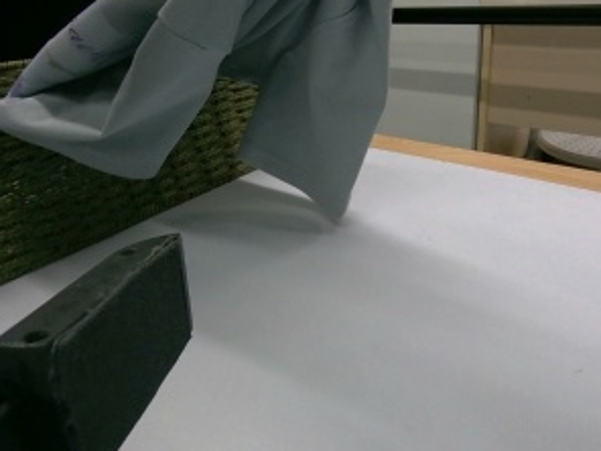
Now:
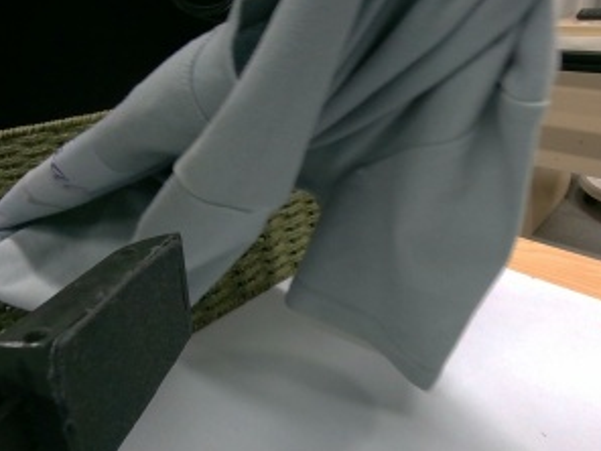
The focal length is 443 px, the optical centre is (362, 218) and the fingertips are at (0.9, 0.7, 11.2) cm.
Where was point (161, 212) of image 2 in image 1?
[148, 46]
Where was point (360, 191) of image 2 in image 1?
[287, 69]
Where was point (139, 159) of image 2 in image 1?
[133, 21]
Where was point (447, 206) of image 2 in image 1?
[343, 69]
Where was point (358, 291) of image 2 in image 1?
[287, 145]
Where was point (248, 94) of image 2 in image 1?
out of view
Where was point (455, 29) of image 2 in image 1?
out of view
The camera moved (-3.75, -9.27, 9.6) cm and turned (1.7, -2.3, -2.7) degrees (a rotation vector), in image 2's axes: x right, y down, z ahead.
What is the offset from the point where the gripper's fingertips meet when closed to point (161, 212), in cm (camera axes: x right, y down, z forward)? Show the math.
Same point in image 1: (148, 46)
Lens distortion: small
Corrected for the turn = (148, 46) rotated by (-1.7, 2.3, 2.7) degrees = (179, 55)
Shift in y = 55 - 212 = -157 px
Pixels from centre = 55 - 218 = -163 px
Depth = (focal length * move down - pixels from centre * move ahead) / shift = (443 * (-9.27) - (-163) * 9.6) / (-157) = (-4106.61 - (-1564.8)) / (-157) = -2541.81 / (-157) = 16.2 cm
Right of the camera = (x - centre x) * depth / focal length = (161 - 362) * 16.2 / 443 = -7.4 cm
Down from the camera = (y - centre y) * depth / focal length = (212 - 218) * 16.2 / 443 = -0.2 cm
From the fingertips = (right, down, depth) - fingertips = (-7.4, -0.2, 16.2) - (0.9, 0.7, 11.2) = (-8.3, -0.9, 5.0) cm
If I closed now, would that point be between the fingertips? no
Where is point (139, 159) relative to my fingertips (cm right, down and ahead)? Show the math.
Same point in image 1: (133, 21)
Lens distortion: small
Corrected for the turn = (133, 21) rotated by (-1.7, 2.3, 2.7) degrees = (167, 30)
Shift in y = 30 - 159 = -129 px
Pixels from centre = 30 - 218 = -188 px
Depth = (focal length * move down - pixels from centre * move ahead) / shift = (443 * (-9.27) - (-188) * 9.6) / (-129) = (-4106.61 - (-1804.8)) / (-129) = -2301.81 / (-129) = 17.8 cm
Right of the camera = (x - centre x) * depth / focal length = (139 - 362) * 17.8 / 443 = -9.0 cm
Down from the camera = (y - centre y) * depth / focal length = (159 - 218) * 17.8 / 443 = -2.4 cm
From the fingertips = (right, down, depth) - fingertips = (-9.0, -2.4, 17.8) - (0.9, 0.7, 11.2) = (-9.9, -3.1, 6.6) cm
If I closed now, would that point be between the fingertips? no
